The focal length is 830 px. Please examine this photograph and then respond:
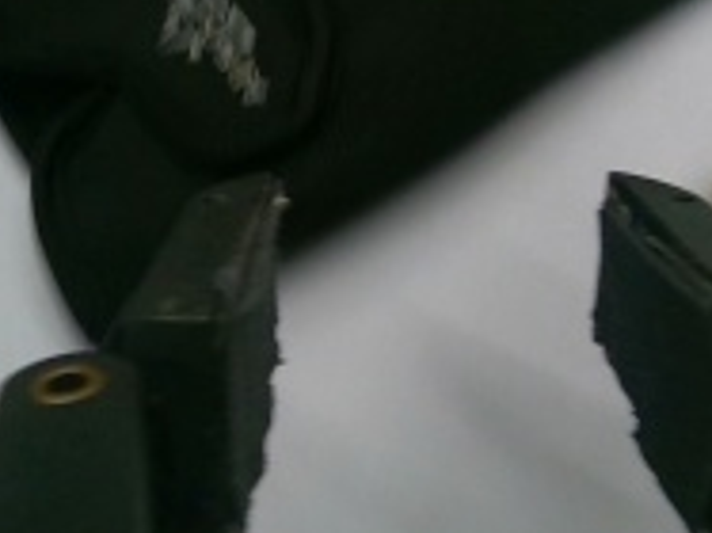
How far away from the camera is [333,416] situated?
0.14 metres

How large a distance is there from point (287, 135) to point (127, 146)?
3.3 cm

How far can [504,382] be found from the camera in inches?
5.45

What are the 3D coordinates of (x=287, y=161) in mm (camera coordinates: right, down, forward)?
(-13, -20, 153)

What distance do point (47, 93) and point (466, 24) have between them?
0.09 meters

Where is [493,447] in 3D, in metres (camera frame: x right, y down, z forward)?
(0.022, 0.029, 0.135)

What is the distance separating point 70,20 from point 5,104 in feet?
0.07

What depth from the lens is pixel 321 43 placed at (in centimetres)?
16.1

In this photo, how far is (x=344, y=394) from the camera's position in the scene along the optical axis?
0.14 metres

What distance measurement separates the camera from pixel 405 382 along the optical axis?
0.460 feet

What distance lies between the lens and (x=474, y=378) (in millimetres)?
139

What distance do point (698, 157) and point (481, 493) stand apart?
7.4cm

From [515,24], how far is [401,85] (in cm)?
2.7

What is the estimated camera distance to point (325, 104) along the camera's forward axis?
157 mm

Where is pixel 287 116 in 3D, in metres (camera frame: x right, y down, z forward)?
(-0.013, -0.029, 0.155)

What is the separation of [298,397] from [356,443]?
0.041ft

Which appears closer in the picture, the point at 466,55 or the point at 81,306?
the point at 81,306

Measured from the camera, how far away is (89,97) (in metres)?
0.17

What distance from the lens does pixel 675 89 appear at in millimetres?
160
